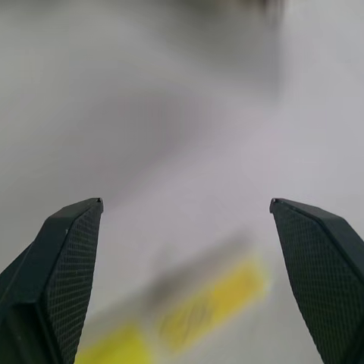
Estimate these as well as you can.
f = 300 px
> The surface at (326, 229) — depth in cm? Tell me briefly.
Maybe 7.5 cm.
> What's the z-distance of the highlighter at (211, 304) from the camera in cm? Tell me briefly.
Approximately 15.8 cm.
> How far away from the viewer does the surface at (344, 265) sit in cm? Tell me briefly.
It's about 6.6 cm away.
> Work out how far the surface at (322, 325) is from the camera's viewpoint. I need it in cm. Tell me briefly.
Its depth is about 7.3 cm.
> Could you tell me how far apart the highlighter at (211, 304) and the surface at (322, 325) really are in cm? Tell me briefly.
Best guess: 9.2 cm.
> camera to the surface at (330, 328) distance pls
I need it in cm. Tell me briefly.
I'd say 7.0 cm.
> Is the surface at (171, 316) in excess of 25 cm from the lens? Yes or no?
no
> What's the distance between the surface at (326, 229) and the surface at (171, 316) in cm? Tell me briefly.
Somewhere around 10.3 cm.
